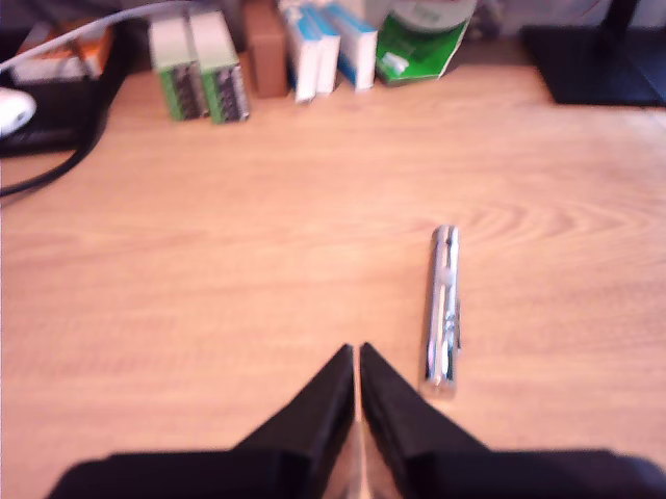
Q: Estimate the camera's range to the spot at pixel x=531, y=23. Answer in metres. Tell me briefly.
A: In this image, the depth of the spot at pixel x=531, y=23 is roughly 0.545 m.
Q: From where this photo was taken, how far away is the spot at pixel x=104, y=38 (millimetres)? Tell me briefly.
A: The distance between the lens and the spot at pixel x=104, y=38 is 448 mm.
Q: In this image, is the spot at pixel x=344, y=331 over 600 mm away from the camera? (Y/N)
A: N
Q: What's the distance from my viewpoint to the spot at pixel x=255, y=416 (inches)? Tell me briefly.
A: The camera sees the spot at pixel x=255, y=416 at a depth of 8.4 in.
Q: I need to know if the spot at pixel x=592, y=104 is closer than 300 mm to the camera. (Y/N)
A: N
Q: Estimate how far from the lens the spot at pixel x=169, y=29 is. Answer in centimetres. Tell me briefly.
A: Looking through the camera, the spot at pixel x=169, y=29 is about 43.0 cm away.
